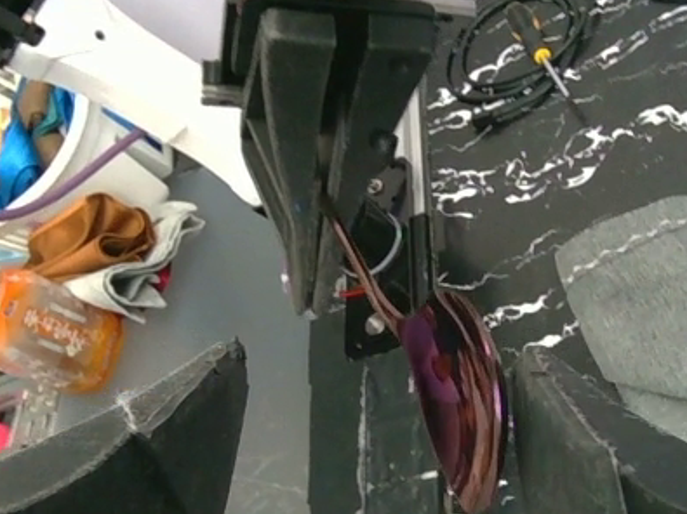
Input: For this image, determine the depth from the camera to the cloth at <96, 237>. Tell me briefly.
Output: Maybe 0.80 m.
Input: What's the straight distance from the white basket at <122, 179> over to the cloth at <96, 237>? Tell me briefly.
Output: Approximately 0.08 m.
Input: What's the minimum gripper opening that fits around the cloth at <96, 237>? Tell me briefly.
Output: Something like 0.08 m.
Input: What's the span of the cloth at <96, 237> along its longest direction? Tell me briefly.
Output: About 0.14 m, I think.
